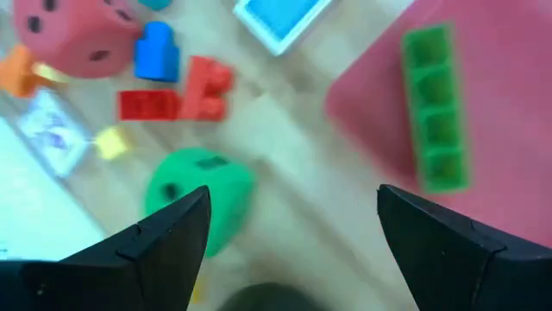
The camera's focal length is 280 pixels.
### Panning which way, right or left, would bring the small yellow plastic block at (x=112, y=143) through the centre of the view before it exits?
left

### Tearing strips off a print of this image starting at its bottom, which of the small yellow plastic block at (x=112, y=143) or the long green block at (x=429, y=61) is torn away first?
the small yellow plastic block

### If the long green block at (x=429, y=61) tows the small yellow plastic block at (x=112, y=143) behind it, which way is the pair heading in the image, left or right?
right

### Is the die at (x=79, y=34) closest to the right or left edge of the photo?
left

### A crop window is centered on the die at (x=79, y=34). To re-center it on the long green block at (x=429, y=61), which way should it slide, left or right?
right

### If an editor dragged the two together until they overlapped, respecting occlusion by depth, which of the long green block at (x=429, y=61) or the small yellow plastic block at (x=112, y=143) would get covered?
the small yellow plastic block

